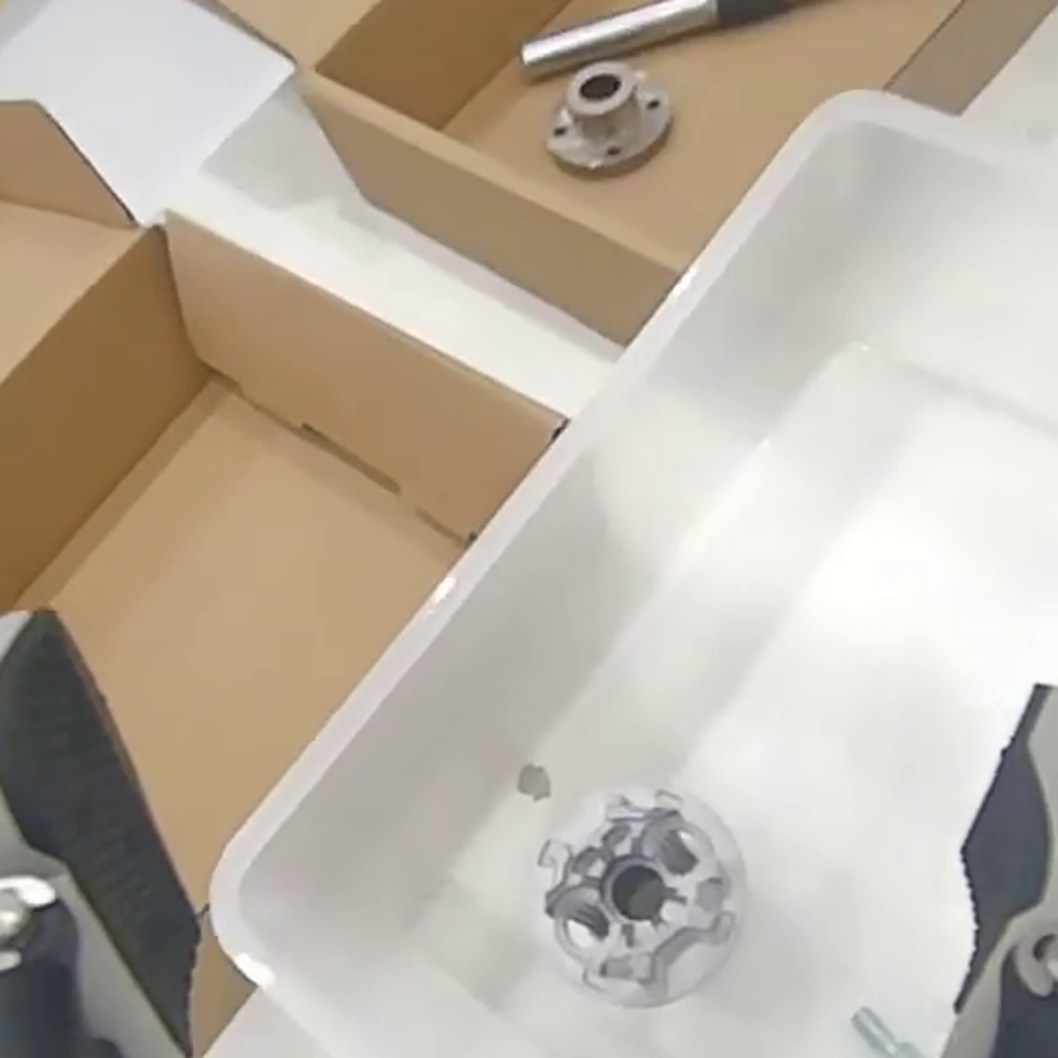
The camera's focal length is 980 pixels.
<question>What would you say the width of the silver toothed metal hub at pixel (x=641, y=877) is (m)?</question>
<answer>0.059 meters</answer>
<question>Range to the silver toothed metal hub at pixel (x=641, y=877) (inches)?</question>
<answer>10.8 inches</answer>
